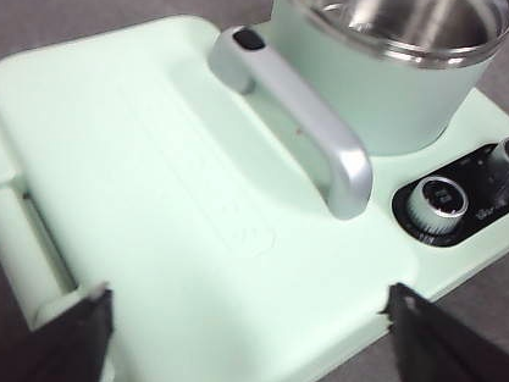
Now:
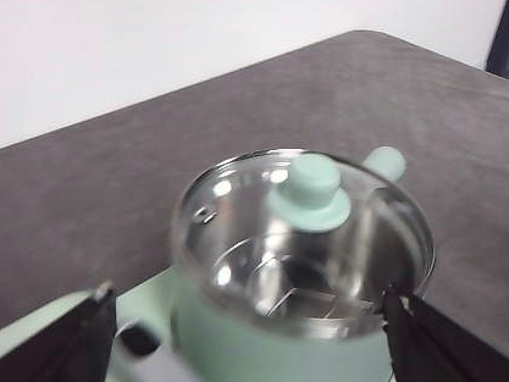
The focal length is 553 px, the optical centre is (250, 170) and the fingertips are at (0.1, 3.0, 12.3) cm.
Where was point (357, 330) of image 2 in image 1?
[432, 62]
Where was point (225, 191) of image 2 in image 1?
out of view
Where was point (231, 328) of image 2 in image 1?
[329, 44]
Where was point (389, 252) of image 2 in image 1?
[465, 26]
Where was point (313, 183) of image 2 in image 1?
out of view
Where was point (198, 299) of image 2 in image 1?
[303, 21]
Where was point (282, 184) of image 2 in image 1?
out of view
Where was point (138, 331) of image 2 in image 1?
[247, 32]
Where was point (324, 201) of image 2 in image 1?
out of view
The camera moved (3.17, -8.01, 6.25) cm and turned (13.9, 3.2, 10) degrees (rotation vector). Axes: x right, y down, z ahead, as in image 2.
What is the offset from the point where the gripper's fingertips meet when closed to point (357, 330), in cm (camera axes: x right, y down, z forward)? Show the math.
In image 1: (432, 62)
Lens distortion: small
Without the rotation = (432, 62) rotated by (-13.9, -3.2, -10) degrees = (385, 171)
Disparity in y = 171 − 330 = -159 px
Pixels from centre = 171 − 170 = 1 px
Depth = (focal length × move down − pixels from centre × move ahead) ÷ disparity = (553 × (-8.01) − 1 × 6.25) ÷ (-159) = (-4429.53 − 6.25) ÷ (-159) = -4435.78 ÷ (-159) = 27.9 cm
Right of the camera = (x − centre x) × depth ÷ focal length = (357 − 250) × 27.9 ÷ 553 = 5.4 cm
Down from the camera = (y − centre y) × depth ÷ focal length = (330 − 170) × 27.9 ÷ 553 = 8.1 cm
From the fingertips = (right, down, depth) − fingertips = (5.4, 8.1, 27.9) − (0.1, 3.0, 12.3) = (5.3, 5.1, 15.6) cm
Would the fingertips close on that exact spot? no
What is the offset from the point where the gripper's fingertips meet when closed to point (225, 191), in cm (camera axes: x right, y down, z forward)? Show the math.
In image 1: out of view, so can't triangulate
Depth by eye ≈ 37.5 cm
Right of the camera = (x − centre x) × depth ÷ focal length = (225 − 250) × 37.5 ÷ 553 = -1.7 cm
Down from the camera = (y − centre y) × depth ÷ focal length = (191 − 170) × 37.5 ÷ 553 = 1.4 cm
From the fingertips = (right, down, depth) − fingertips = (-1.7, 1.4, 37.5) − (0.1, 3.0, 12.3) = (-1.8, -1.6, 25.2) cm
Would the fingertips close on that exact spot? no
